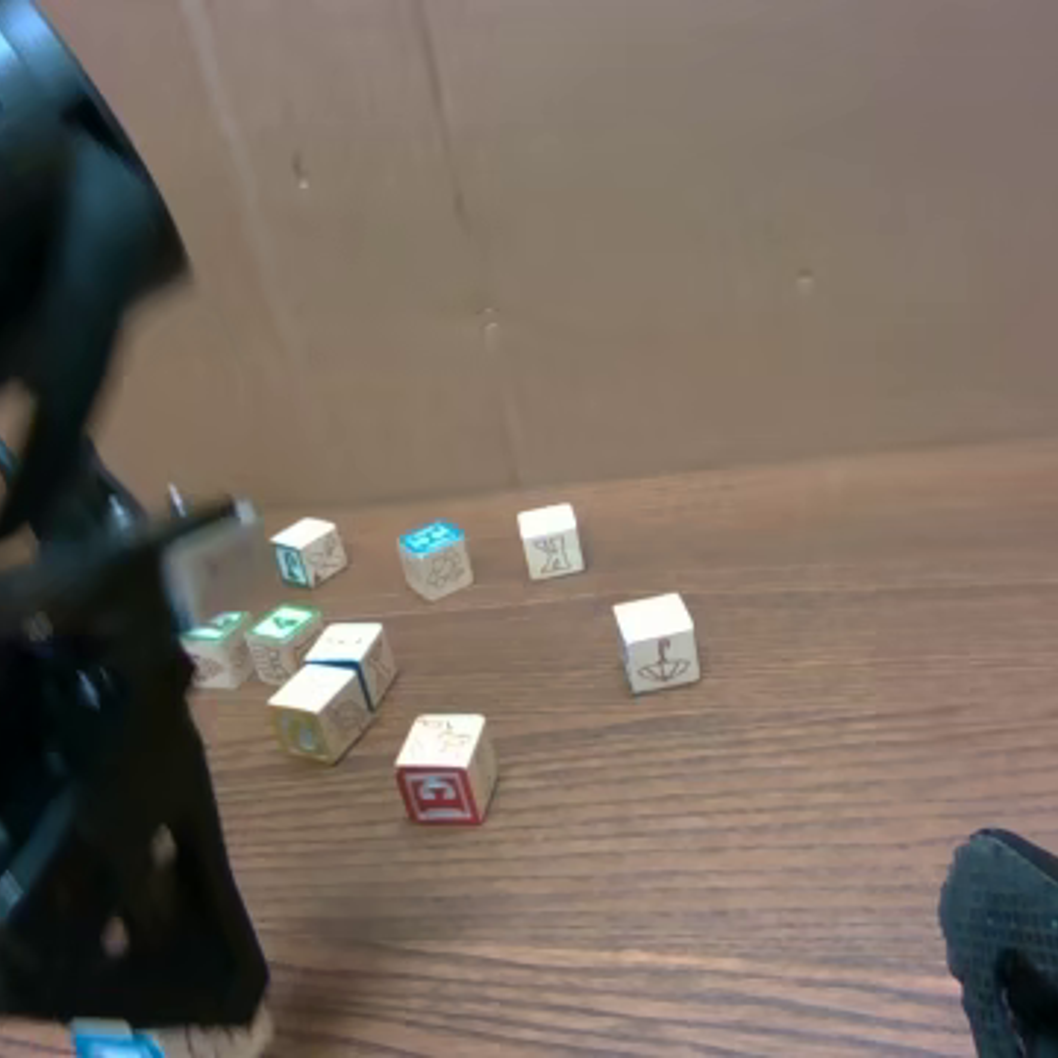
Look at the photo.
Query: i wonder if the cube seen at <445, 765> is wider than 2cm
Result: yes
